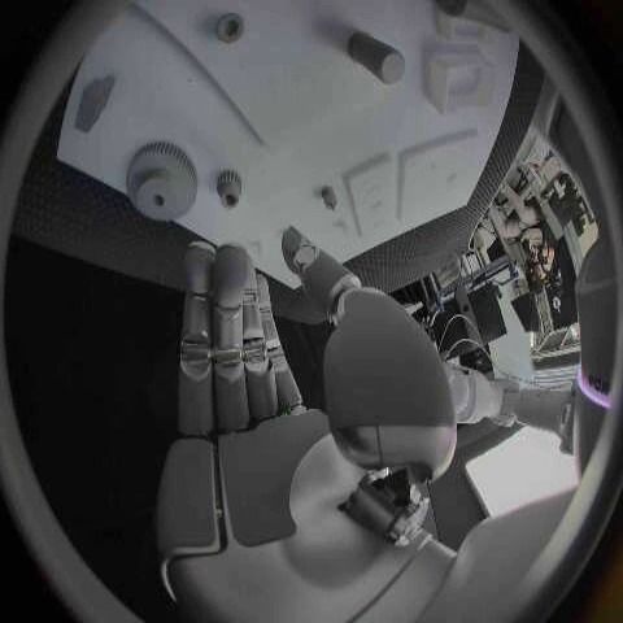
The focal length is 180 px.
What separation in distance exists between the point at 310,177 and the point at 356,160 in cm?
4.7

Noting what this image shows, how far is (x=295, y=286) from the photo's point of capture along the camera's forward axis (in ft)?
1.198

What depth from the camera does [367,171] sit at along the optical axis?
0.150 metres

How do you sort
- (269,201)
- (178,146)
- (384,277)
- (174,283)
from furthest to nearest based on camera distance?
(384,277) → (174,283) → (269,201) → (178,146)

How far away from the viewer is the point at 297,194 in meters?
0.165

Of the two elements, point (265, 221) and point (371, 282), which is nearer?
point (265, 221)

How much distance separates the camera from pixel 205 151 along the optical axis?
9.8cm

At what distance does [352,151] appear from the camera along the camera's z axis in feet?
0.434

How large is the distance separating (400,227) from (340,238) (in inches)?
4.35

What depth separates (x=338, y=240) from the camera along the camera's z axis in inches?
10.27

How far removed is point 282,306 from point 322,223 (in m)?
0.274

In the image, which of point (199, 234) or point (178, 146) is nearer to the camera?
point (178, 146)

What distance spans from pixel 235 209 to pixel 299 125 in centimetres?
9.2

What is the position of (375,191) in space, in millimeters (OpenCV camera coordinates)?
(80, -111, 175)

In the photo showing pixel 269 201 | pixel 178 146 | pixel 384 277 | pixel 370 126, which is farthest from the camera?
pixel 384 277

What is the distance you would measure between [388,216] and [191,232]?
26.0 centimetres

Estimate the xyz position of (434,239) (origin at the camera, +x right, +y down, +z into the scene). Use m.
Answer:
(0.298, -0.134, 0.332)

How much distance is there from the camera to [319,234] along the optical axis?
0.770 ft

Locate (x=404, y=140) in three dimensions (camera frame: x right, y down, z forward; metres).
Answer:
(0.095, -0.133, 0.124)

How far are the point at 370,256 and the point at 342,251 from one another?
0.087m

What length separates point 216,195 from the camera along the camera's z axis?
13.6 cm

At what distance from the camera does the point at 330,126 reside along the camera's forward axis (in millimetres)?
108

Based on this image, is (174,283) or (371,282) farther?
(371,282)
